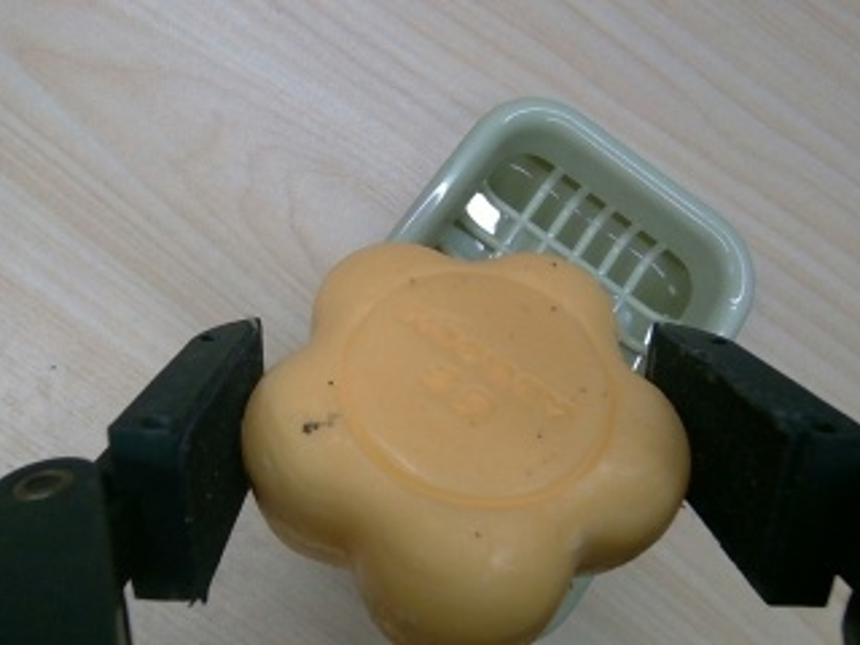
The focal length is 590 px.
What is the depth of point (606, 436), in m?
0.070
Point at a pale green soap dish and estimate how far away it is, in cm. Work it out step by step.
Position in the image: (708, 253)
Edge pixels: (449, 156), (746, 314)
Apparent size = sqrt((746 - 449)^2 + (314 - 156)^2) = 336 px
Real size: about 8.9 cm
Depth = focal length * real size / apparent size = 590 * 8.9 / 336 = 15.6 cm
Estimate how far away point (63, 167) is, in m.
0.168
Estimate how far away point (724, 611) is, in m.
0.171
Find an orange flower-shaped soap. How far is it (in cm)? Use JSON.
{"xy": [466, 431], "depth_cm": 6.9}
